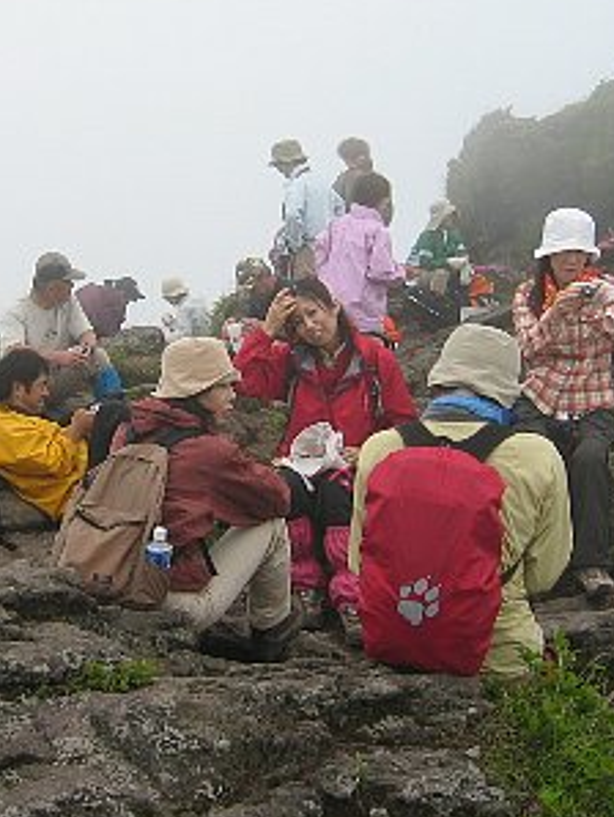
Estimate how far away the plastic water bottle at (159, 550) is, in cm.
646.1
